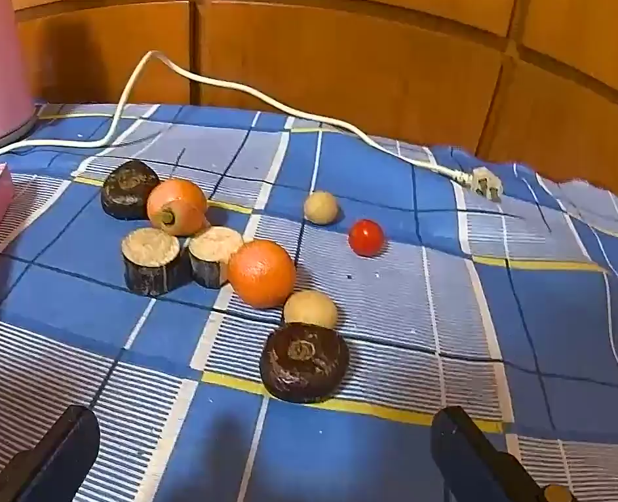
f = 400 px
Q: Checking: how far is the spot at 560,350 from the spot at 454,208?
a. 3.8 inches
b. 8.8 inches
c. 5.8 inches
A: c. 5.8 inches
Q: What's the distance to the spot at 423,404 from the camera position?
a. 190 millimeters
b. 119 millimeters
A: a. 190 millimeters
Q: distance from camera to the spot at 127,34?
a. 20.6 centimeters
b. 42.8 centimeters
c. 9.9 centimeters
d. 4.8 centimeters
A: b. 42.8 centimeters
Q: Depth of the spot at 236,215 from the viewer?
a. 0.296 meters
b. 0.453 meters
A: a. 0.296 meters
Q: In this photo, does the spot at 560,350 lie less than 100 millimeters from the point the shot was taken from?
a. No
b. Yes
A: a. No
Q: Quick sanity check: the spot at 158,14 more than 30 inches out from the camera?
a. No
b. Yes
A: a. No
